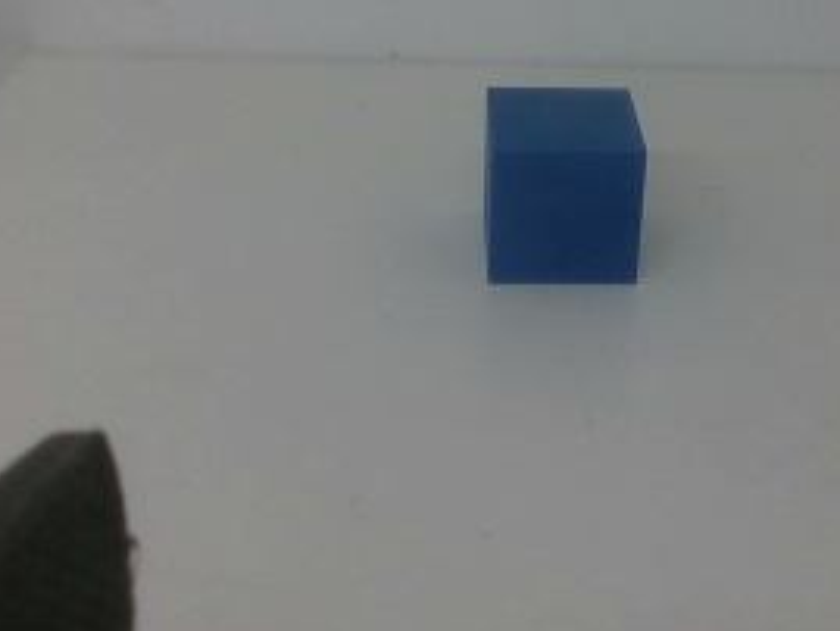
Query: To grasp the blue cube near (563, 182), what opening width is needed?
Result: Something like 5.3 centimetres.
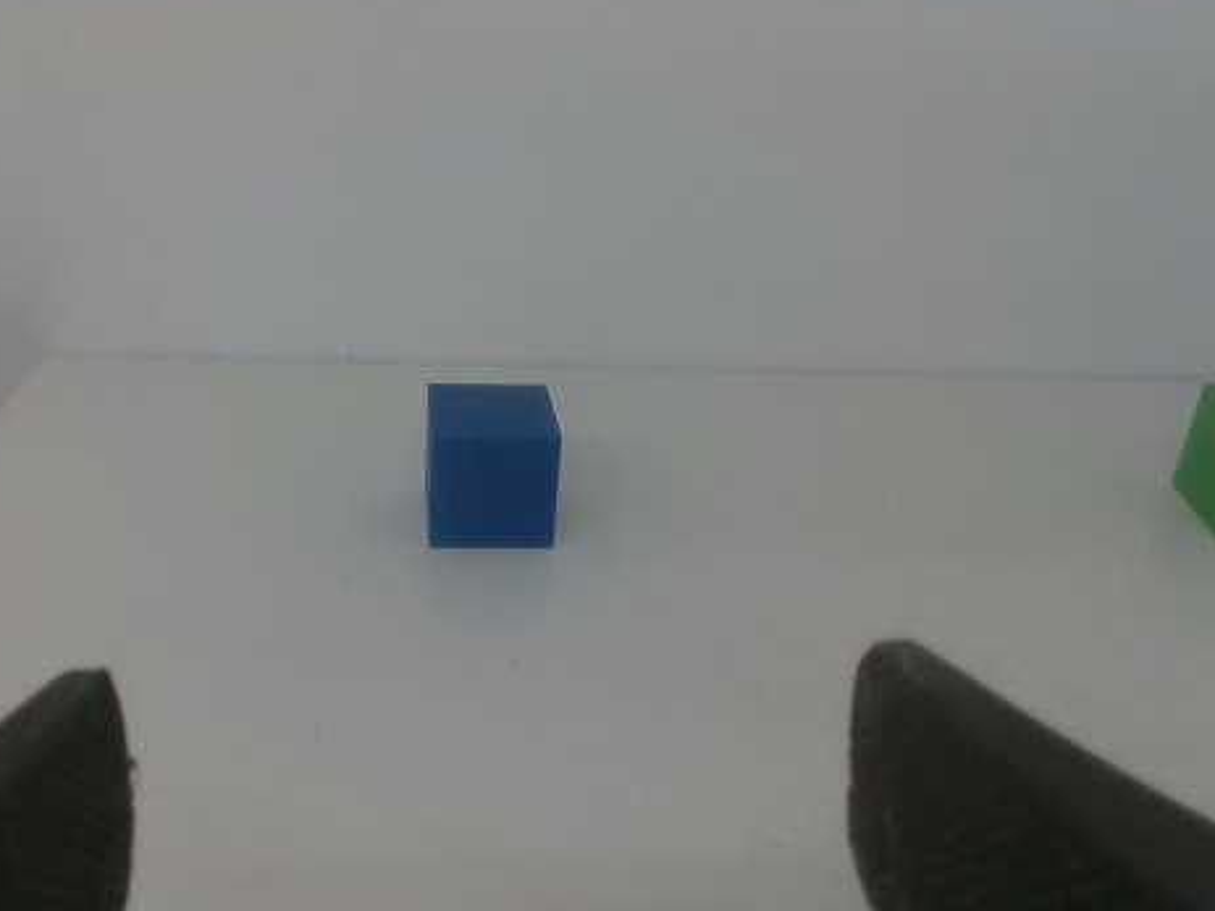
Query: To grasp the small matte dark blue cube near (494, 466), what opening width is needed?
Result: Something like 5.2 centimetres.
